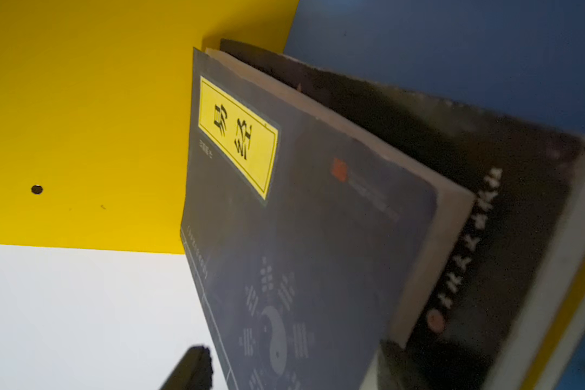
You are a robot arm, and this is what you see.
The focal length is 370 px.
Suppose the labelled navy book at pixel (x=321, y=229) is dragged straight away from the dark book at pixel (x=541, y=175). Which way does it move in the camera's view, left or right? left
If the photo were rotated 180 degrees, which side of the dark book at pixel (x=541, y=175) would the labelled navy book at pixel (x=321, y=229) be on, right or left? right
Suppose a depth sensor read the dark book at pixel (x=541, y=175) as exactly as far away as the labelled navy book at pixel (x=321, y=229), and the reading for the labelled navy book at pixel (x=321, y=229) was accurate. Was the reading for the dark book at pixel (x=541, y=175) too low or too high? too high
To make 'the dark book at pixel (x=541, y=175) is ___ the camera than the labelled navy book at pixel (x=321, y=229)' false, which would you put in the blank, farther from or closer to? farther from
